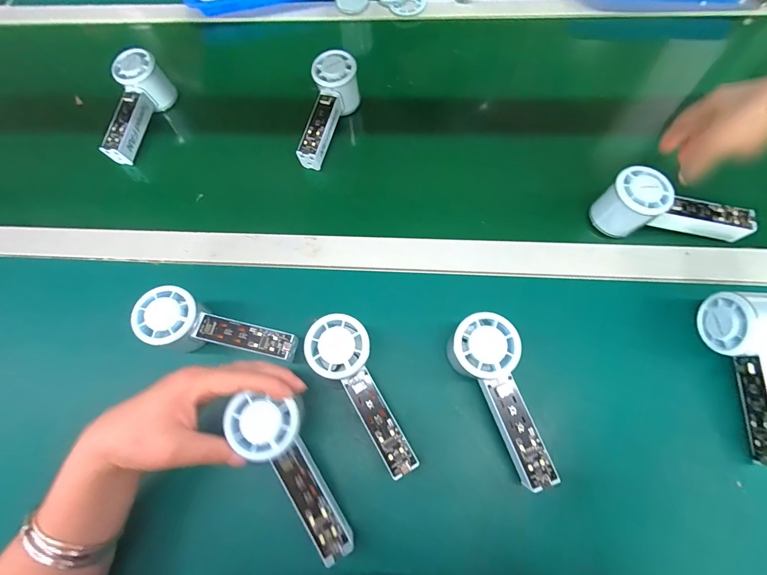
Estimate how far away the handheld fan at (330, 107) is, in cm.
47.7
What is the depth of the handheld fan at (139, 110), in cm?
49.1
